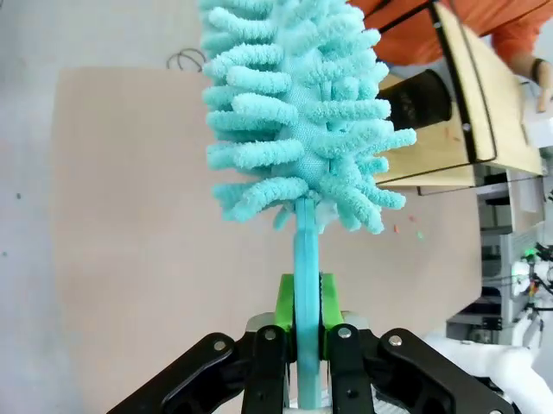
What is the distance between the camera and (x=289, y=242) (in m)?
0.55

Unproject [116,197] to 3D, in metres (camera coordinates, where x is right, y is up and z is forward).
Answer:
(-0.232, 0.020, 0.409)

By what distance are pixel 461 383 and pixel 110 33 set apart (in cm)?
151.4

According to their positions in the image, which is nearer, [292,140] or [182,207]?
[292,140]

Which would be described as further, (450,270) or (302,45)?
(450,270)

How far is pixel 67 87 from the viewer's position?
1.223 ft

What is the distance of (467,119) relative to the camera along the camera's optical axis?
0.903 feet

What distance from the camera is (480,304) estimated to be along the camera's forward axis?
6.664 feet

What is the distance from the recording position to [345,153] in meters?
0.11

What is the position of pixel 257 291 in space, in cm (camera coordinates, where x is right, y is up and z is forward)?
(-3.2, -13.6, 51.2)

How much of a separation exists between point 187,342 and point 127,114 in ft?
1.20

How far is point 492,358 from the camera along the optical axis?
706mm

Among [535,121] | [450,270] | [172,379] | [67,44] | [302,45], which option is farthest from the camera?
[67,44]

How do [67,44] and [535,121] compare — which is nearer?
[535,121]

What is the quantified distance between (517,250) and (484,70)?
186.5 centimetres

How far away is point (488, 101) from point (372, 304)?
484 millimetres

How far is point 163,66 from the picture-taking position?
1.24 metres

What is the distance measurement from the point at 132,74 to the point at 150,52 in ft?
3.20

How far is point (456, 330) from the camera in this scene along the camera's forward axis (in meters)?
2.27

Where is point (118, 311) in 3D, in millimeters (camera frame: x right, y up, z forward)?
(-228, -145, 393)

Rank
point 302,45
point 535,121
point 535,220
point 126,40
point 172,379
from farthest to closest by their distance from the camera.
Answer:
point 535,220
point 126,40
point 535,121
point 302,45
point 172,379

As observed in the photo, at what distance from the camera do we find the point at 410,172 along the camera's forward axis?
499mm

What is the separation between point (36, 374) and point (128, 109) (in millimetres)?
462
